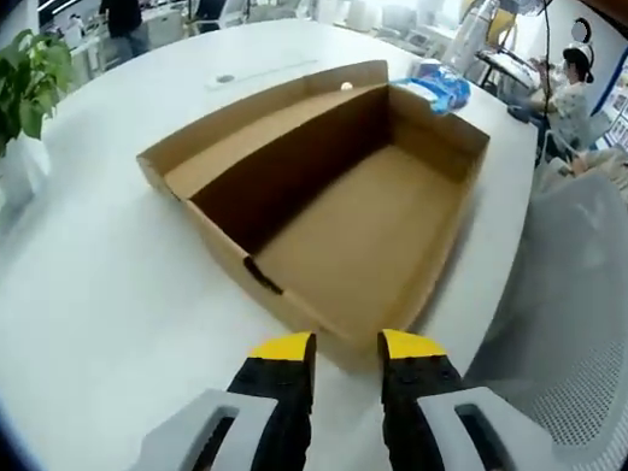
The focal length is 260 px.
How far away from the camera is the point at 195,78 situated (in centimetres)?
44.5

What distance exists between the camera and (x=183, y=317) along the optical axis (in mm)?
196

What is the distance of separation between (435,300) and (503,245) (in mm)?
142

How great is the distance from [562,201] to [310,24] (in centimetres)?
114.1

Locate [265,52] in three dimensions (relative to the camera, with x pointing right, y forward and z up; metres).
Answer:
(-0.150, 0.554, 0.490)

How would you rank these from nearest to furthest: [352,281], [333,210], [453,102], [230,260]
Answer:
[230,260] < [352,281] < [333,210] < [453,102]

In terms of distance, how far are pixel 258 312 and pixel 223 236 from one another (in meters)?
0.093

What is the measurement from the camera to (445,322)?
0.208 meters

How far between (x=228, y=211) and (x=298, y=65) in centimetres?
48.3

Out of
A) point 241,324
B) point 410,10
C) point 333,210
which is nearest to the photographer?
point 241,324

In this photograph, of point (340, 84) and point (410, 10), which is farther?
point (410, 10)

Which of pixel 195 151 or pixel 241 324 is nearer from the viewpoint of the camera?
pixel 241 324

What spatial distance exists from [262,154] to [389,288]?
16.0 centimetres

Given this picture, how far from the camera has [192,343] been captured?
18.5 centimetres

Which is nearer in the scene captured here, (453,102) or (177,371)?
(177,371)

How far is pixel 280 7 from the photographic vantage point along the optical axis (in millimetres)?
2036

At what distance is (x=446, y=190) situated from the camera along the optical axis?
30.0 centimetres

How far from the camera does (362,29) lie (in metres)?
3.429

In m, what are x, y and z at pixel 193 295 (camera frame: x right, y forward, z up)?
(-0.110, 0.208, -0.055)

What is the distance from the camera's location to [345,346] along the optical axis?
127mm

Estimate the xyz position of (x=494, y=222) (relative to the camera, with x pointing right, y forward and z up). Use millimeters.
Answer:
(244, 283, 15)

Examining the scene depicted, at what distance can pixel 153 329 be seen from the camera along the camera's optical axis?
18.5 cm

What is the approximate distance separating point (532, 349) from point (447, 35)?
2495 mm
